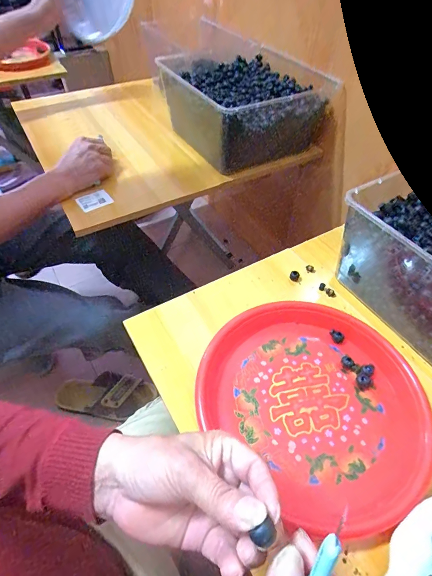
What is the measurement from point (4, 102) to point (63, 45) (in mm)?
490

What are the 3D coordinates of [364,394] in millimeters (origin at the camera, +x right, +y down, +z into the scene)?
(178, 128, 393)

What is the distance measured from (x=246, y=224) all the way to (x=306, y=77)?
0.45m

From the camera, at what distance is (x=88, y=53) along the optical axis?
1693 millimetres

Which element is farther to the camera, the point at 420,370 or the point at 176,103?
the point at 176,103

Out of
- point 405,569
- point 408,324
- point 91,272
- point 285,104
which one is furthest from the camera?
point 91,272

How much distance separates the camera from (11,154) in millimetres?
1587

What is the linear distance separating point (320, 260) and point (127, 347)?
17.15 inches

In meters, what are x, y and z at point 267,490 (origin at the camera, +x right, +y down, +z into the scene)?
(0.034, 0.132, 0.214)

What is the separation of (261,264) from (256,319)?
4.86 inches

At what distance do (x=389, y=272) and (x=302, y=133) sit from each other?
472 millimetres

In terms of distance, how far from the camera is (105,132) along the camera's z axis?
1.05 metres

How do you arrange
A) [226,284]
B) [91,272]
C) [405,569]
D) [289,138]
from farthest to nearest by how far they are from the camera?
1. [91,272]
2. [289,138]
3. [226,284]
4. [405,569]

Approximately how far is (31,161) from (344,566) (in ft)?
6.15

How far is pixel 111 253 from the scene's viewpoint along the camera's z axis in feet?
2.88

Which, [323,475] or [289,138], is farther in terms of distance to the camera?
[289,138]

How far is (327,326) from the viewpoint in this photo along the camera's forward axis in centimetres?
44.3

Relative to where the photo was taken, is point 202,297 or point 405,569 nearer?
point 405,569

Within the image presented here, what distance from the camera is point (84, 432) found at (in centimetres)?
28.4

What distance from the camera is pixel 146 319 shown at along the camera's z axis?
0.47 meters

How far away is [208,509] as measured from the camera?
21.1 cm

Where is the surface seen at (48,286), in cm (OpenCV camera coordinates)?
(-35.1, -0.2, 68.3)

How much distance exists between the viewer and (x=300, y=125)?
727 mm
